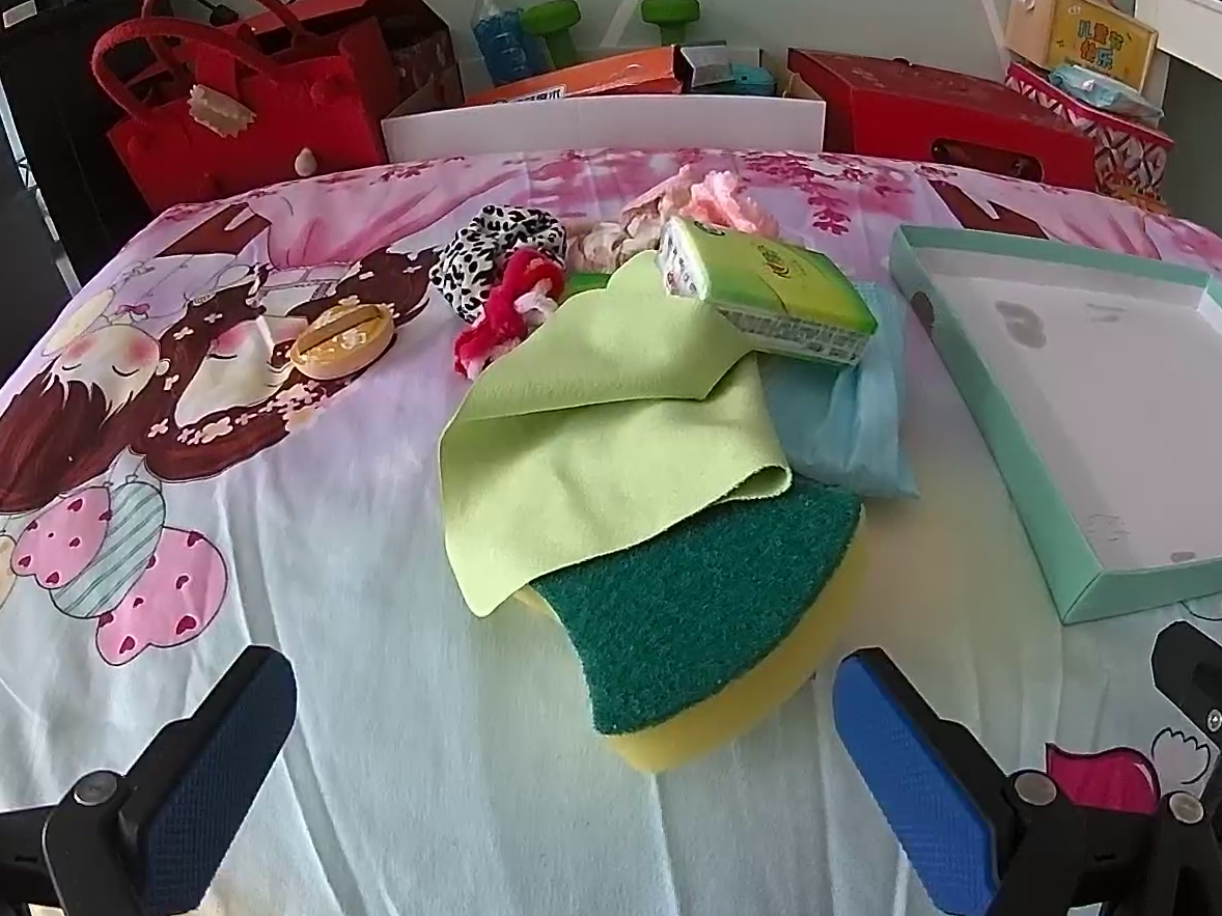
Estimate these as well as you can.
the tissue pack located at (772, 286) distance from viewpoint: 0.18 meters
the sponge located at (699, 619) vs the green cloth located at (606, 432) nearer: the sponge
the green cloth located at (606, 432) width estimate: 0.11 meters
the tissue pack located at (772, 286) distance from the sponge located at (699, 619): 0.10 meters
